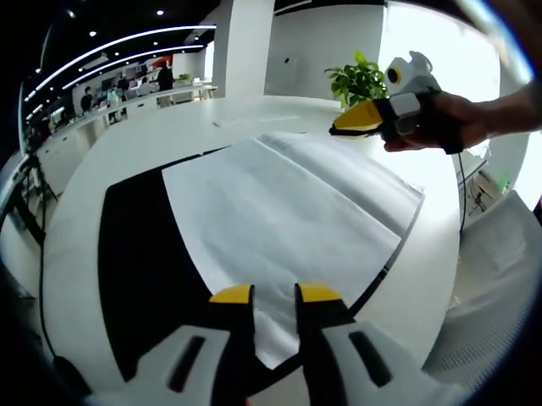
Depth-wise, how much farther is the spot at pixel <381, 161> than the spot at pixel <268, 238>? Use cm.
Something like 19.1 centimetres.
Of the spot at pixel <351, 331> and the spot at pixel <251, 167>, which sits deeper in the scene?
The spot at pixel <251, 167> is deeper.
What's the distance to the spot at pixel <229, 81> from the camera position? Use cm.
Estimated at 219.3 centimetres.
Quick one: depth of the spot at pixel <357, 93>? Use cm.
Around 66.2 centimetres.
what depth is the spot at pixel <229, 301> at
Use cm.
The camera is 8.7 centimetres from the spot at pixel <229, 301>.
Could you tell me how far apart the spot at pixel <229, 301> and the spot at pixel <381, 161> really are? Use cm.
Just about 41.3 centimetres.
